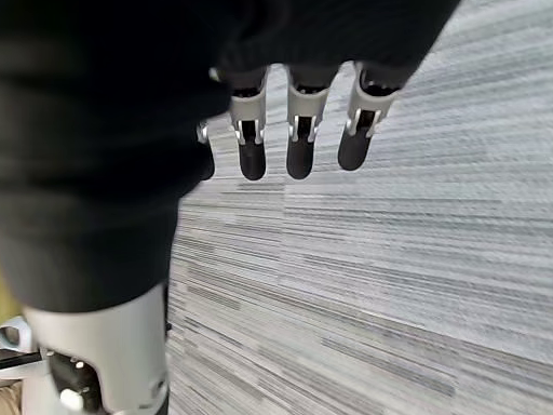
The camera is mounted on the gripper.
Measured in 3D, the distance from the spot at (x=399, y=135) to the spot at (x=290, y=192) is 272 millimetres.
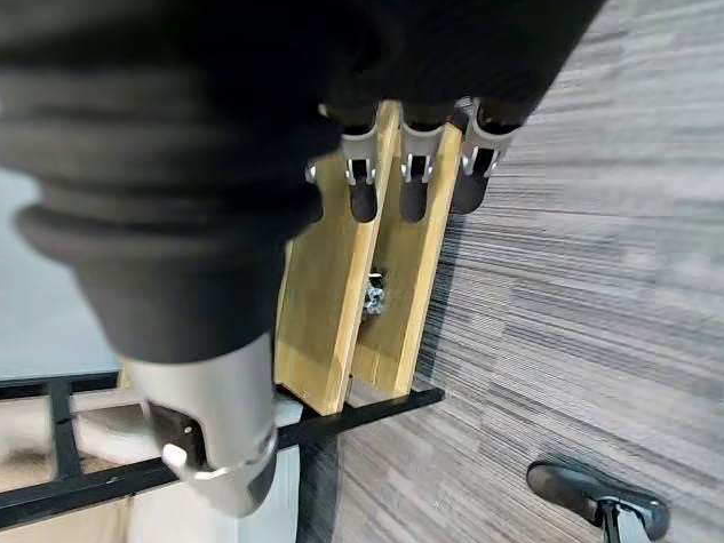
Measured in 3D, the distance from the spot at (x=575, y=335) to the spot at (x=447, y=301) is 235 millimetres.
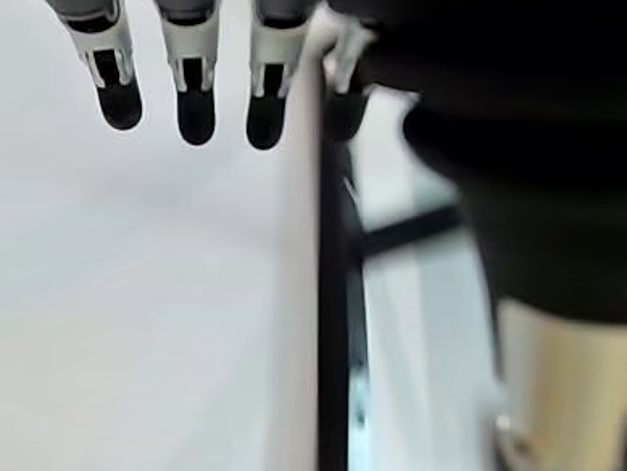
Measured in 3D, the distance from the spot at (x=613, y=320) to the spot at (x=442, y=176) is 34 millimetres.
